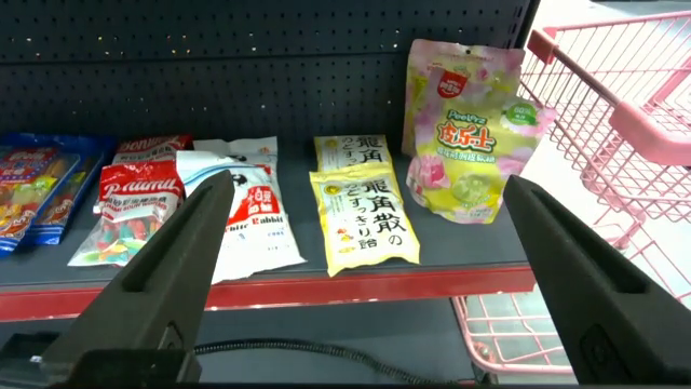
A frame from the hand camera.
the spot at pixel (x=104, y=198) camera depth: 0.488 meters
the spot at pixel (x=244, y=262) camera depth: 0.423 meters
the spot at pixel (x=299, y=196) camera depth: 0.534 meters
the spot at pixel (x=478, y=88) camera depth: 0.450 meters
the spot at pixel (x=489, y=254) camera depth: 0.477 meters
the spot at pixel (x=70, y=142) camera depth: 0.564 meters
